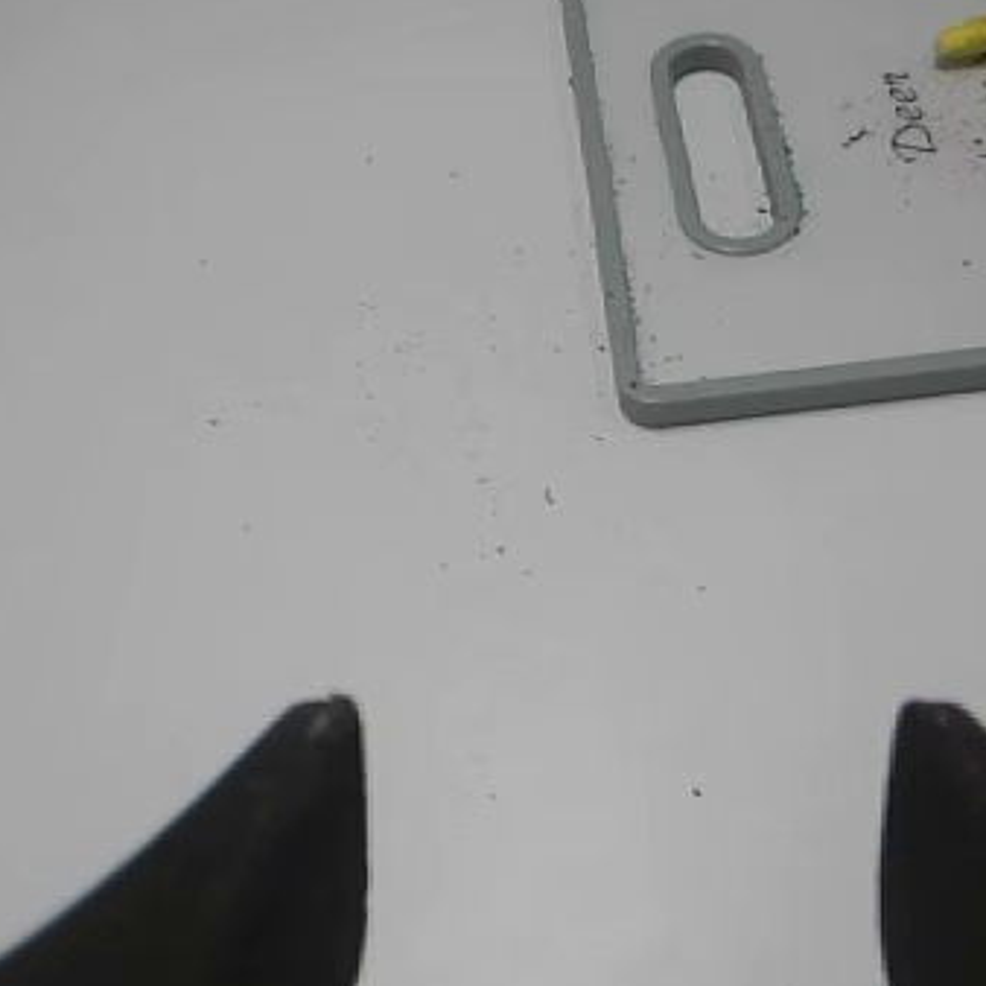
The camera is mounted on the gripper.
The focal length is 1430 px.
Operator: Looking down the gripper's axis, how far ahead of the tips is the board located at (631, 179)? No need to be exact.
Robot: About 0.37 m, forward only.
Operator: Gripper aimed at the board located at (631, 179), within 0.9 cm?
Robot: no
